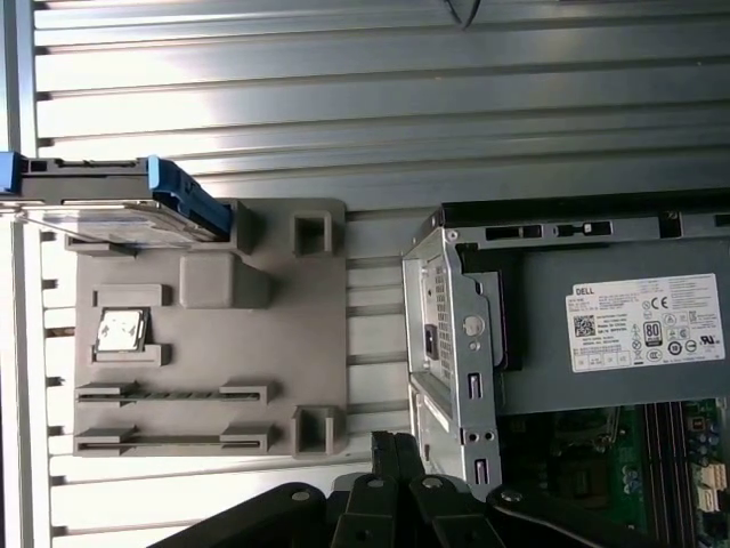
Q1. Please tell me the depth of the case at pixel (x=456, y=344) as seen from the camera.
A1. 0.202 meters, roughly.

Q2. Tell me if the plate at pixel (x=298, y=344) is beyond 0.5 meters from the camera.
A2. no

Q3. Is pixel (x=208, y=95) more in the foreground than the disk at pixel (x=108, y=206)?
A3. no

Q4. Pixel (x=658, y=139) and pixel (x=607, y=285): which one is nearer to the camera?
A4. The nearer one is pixel (x=607, y=285).

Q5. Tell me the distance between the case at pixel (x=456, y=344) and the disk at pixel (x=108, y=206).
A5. Roughly 0.183 meters in a straight line.

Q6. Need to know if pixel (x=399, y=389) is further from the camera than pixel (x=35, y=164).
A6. yes

